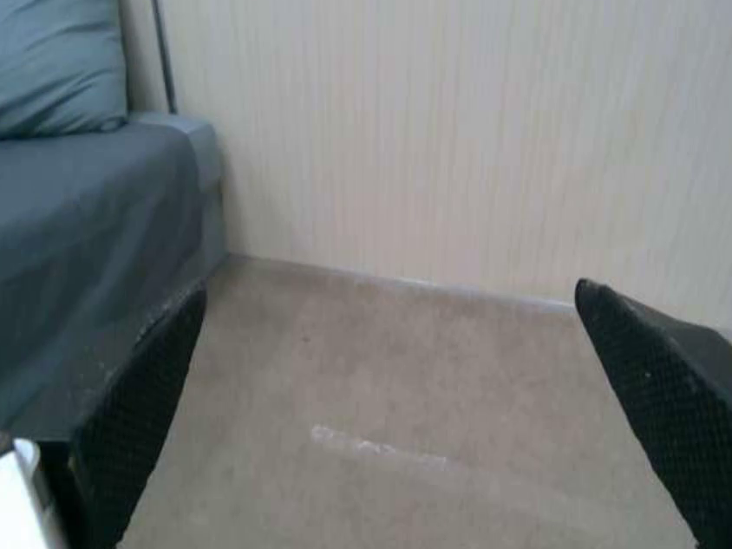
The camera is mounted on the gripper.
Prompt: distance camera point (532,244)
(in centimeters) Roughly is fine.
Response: 95

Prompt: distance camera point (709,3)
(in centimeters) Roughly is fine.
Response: 72

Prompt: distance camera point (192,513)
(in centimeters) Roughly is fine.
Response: 60

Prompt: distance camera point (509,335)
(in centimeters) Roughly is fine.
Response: 92

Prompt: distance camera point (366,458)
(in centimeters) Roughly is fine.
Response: 68

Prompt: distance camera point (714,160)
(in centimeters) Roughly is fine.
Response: 80

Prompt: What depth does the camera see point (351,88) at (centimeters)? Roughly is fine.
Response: 92

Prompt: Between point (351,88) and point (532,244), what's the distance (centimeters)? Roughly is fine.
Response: 48

